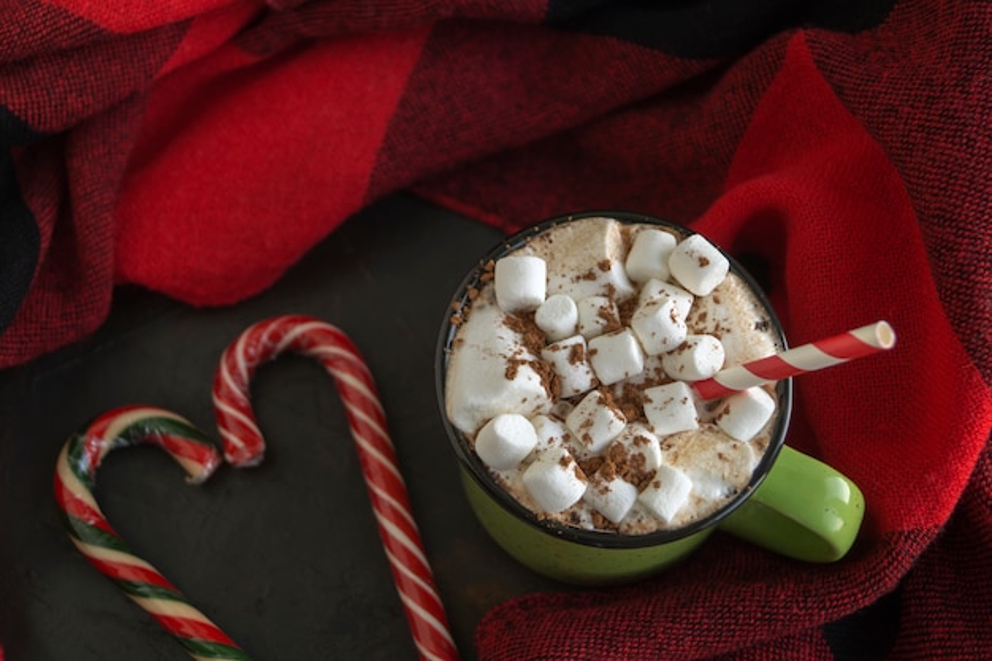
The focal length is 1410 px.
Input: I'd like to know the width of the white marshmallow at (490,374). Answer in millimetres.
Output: 24 mm.
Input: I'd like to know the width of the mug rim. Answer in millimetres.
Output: 86 mm.
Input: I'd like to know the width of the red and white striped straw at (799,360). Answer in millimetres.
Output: 6 mm.
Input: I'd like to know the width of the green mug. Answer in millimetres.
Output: 88 mm.
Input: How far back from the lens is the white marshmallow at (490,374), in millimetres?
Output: 361 mm.
